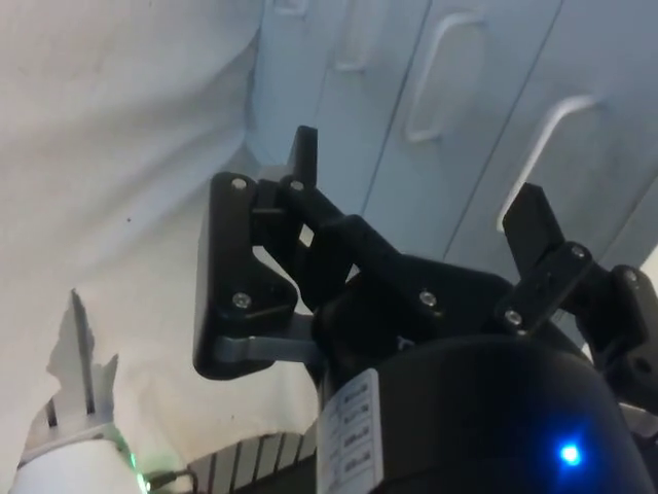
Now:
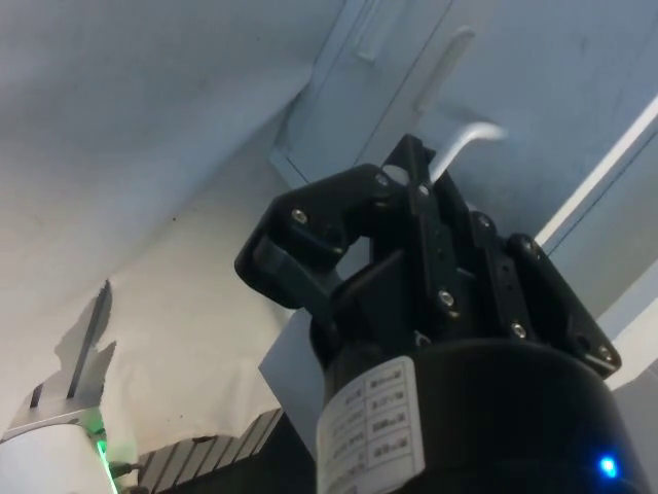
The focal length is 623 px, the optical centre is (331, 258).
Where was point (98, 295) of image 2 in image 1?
[71, 308]
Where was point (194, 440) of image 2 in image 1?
[258, 438]
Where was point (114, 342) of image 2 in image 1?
[116, 355]
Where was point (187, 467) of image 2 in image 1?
[262, 462]
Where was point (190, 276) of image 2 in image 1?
[178, 278]
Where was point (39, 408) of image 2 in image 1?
[60, 425]
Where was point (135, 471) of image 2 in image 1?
[184, 477]
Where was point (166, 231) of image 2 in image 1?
[123, 235]
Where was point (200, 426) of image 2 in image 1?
[259, 424]
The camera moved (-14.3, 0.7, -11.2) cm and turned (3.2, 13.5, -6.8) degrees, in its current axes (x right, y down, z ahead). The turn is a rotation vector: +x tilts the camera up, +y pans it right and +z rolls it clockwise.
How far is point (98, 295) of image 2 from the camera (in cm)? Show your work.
Match in image 1: (71, 308)
Lens distortion: small
Corrected for the turn = (71, 308) rotated by (-3.2, -13.5, 6.8) degrees = (-133, 308)
Disparity in x = -133 - 98 = -231 px
Pixels from centre = -133 - 331 = -464 px
Depth = (focal length * move right - pixels from centre * move ahead) / disparity = (623 * (-14.3) - (-464) * (-11.2)) / (-231) = (-8908.9 - 5196.8) / (-231) = -14105.7 / (-231) = 61.1 cm
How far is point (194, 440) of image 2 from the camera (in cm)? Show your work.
Match in image 1: (258, 438)
Lens distortion: small
Corrected for the turn = (258, 438) rotated by (-3.2, -13.5, 6.8) degrees = (74, 469)
Disparity in x = 74 - 194 = -120 px
Pixels from centre = 74 - 331 = -257 px
Depth = (focal length * move right - pixels from centre * move ahead) / disparity = (623 * (-14.3) - (-257) * (-11.2)) / (-120) = (-8908.9 - 2878.4) / (-120) = -11787.3 / (-120) = 98.2 cm
